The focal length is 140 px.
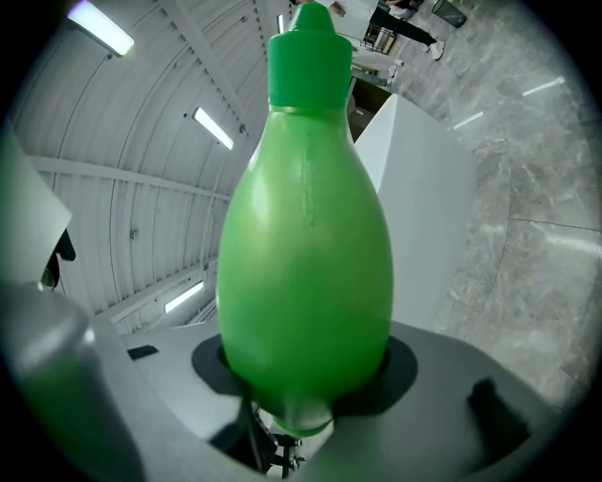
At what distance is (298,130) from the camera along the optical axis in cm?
9.7

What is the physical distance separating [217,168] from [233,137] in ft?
2.886

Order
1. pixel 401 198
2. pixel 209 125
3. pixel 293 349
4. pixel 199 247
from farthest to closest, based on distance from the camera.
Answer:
pixel 199 247, pixel 209 125, pixel 401 198, pixel 293 349

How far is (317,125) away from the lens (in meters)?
0.096

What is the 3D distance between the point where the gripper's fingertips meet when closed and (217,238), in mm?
4242

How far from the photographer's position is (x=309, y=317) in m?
0.095

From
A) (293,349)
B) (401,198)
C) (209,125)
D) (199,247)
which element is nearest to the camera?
(293,349)

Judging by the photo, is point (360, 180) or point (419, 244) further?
point (419, 244)

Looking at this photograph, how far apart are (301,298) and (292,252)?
0.033m

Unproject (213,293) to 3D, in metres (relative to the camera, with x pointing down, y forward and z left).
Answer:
(1.689, 3.990, 2.905)

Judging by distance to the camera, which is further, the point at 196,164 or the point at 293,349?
the point at 196,164

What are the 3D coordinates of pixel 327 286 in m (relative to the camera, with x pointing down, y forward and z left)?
(0.032, 0.095, -0.017)

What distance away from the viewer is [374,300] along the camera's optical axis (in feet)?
0.319

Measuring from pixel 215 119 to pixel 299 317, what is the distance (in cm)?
341.8

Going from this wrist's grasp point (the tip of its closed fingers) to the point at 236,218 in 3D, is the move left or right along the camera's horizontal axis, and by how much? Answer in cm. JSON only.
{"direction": "left", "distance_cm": 4.2}

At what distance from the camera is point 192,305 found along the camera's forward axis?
296.7 centimetres

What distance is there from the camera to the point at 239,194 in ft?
0.331

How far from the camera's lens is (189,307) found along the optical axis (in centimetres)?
285.1

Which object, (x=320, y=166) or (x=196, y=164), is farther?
(x=196, y=164)

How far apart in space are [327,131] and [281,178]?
55 mm

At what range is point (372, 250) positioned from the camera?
0.321 feet

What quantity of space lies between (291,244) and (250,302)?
0.171 ft

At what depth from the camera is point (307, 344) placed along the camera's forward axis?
0.095 meters

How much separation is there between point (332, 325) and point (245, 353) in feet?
0.250

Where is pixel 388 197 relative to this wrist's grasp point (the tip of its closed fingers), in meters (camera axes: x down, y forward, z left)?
(-0.196, 0.308, -0.288)

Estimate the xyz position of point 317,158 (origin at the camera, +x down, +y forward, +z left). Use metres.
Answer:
(-0.061, 0.097, -0.011)

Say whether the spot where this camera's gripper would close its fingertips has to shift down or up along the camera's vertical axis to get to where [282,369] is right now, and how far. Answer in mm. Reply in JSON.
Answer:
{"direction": "down", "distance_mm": 56}
